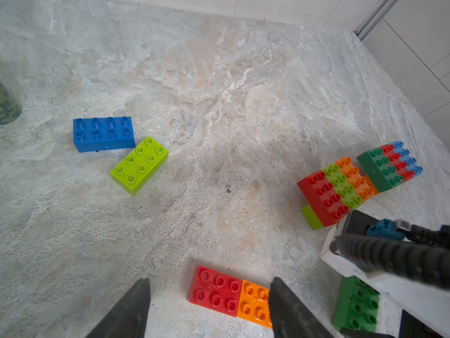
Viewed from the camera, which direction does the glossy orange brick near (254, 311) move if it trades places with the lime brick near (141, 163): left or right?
Left.
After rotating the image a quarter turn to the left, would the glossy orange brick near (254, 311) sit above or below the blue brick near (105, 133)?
Above.
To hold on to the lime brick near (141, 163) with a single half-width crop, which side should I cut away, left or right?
Right.
